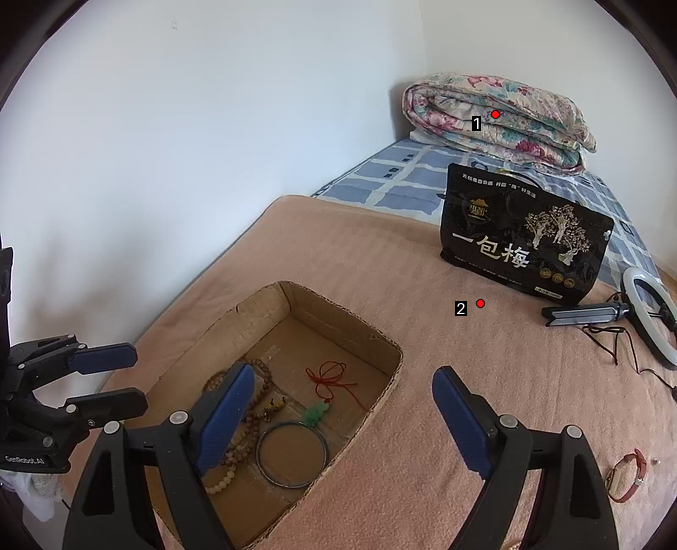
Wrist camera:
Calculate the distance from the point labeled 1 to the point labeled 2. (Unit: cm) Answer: The Euclidean distance from the point labeled 1 to the point labeled 2 measures 78.4 centimetres.
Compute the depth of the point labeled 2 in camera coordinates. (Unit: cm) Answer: The point labeled 2 is at a depth of 30.5 centimetres.
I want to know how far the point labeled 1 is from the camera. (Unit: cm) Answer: The point labeled 1 is at a depth of 61.8 centimetres.
